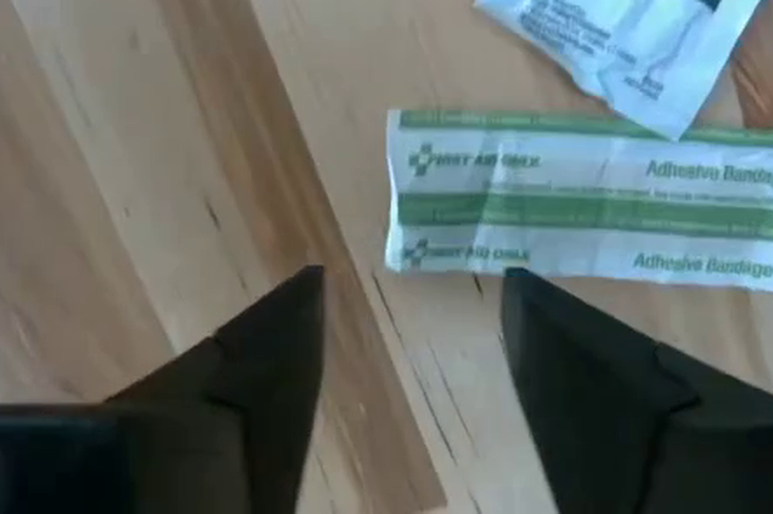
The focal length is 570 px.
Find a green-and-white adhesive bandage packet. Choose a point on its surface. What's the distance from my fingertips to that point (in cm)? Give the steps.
Where the fingertips would meet: pixel (418, 303), depth: about 11.0 cm
Green-and-white adhesive bandage packet: pixel (562, 194), depth: about 11.8 cm
Ahead = object depth - fingertip depth = 11.8 - 11.0 = 0.8 cm
Right of the fingertips: about 3.1 cm
Down from the fingertips: about -2.1 cm
Total distance = sqrt(ahead^2 + right^2 + down^2) = sqrt(0.8^2 + 3.1^2 + (-2.1)^2) = 3.8 cm
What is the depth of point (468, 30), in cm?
11.5
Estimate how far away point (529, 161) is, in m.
0.116
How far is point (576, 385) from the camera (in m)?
0.077
